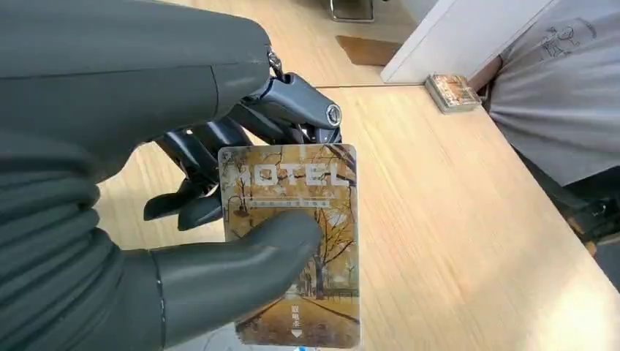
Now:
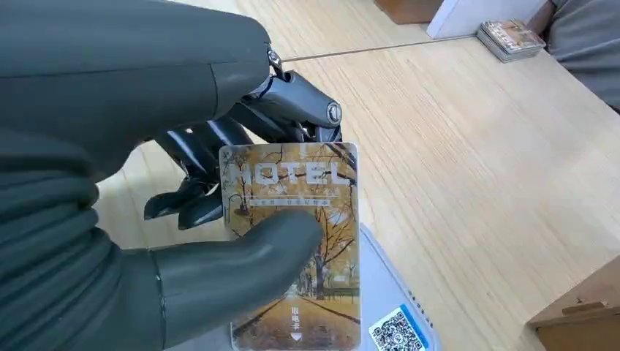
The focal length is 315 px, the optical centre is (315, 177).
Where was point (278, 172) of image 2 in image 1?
moved
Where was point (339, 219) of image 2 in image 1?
moved
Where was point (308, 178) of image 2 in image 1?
moved
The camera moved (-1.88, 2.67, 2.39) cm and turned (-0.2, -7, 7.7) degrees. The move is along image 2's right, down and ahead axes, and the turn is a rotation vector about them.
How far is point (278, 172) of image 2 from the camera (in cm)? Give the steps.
Match in image 1: it moved, so can't triangulate
Estimated depth ≈ 11.7 cm
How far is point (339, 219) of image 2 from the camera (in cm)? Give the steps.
Match in image 1: it moved, so can't triangulate
Estimated depth ≈ 11.6 cm
